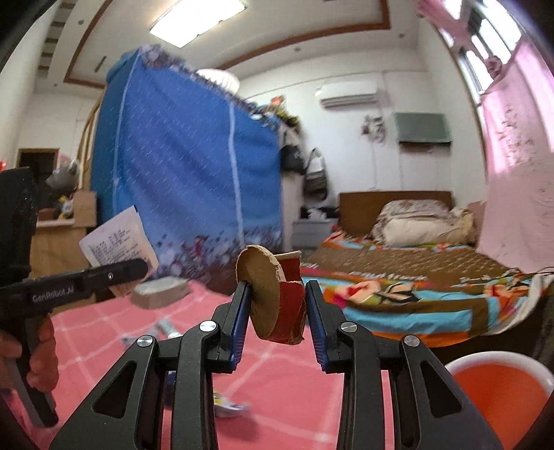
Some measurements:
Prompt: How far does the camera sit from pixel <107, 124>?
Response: 0.67 m

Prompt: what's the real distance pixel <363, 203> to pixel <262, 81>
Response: 2.54 m

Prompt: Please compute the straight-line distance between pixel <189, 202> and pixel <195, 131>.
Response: 0.41 m

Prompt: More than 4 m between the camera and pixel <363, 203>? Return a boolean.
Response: false

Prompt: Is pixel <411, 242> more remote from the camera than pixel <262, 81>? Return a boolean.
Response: false

